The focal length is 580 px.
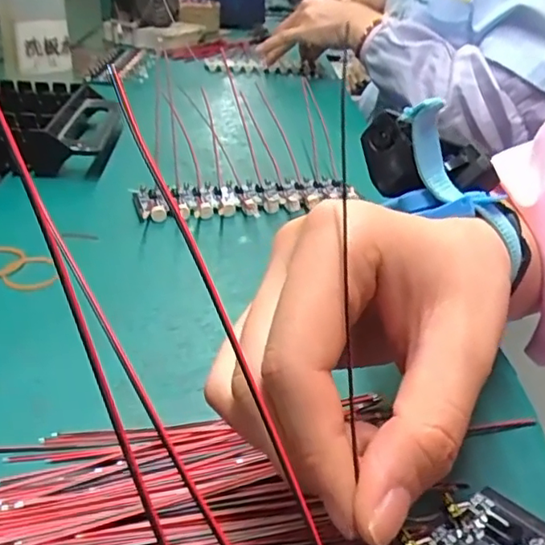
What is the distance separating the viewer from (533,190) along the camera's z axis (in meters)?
0.341

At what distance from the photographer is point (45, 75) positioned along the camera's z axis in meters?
0.554

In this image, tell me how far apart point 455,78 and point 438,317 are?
53.9 centimetres

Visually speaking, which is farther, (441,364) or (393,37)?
(393,37)

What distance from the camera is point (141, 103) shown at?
649 millimetres

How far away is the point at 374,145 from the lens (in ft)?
0.790

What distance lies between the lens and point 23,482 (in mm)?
204

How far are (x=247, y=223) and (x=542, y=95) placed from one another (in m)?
0.381

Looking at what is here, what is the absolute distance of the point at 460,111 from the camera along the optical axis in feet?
2.060

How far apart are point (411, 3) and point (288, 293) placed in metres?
0.699

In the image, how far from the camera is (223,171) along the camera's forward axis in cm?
46.3

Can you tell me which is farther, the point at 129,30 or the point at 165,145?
the point at 129,30

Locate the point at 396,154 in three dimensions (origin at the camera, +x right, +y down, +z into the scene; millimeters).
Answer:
(50, -48, 236)

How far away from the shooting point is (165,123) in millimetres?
480

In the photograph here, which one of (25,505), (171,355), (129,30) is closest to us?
(25,505)

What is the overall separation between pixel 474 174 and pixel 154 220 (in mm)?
218

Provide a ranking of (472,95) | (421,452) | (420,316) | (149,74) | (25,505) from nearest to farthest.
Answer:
(421,452) → (420,316) → (25,505) → (472,95) → (149,74)

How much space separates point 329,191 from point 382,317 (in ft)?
0.999

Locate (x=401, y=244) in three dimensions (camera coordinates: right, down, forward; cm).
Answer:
(3.4, -0.7, 15.4)

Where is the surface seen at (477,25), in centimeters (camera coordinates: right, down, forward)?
(21.8, -26.4, 62.1)

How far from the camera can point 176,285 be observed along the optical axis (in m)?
0.325

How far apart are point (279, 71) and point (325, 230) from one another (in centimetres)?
69.3

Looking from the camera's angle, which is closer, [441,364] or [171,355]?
[441,364]
